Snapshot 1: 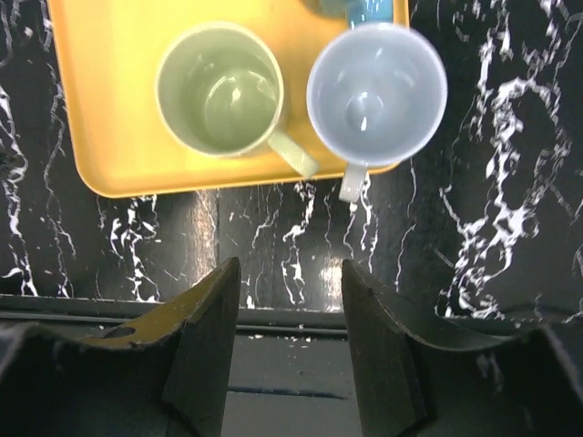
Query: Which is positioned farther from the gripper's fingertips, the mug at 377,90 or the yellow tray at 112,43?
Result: The yellow tray
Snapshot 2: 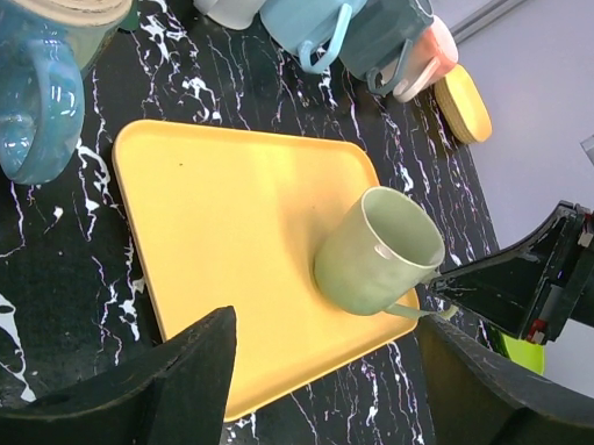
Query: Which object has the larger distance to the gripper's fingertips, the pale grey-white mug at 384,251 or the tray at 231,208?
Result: The tray
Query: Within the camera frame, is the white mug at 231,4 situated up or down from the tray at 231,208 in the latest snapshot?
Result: Up
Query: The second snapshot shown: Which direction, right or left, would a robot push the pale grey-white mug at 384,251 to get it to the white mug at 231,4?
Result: Left
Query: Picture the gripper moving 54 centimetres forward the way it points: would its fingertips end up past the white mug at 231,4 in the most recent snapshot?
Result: Yes
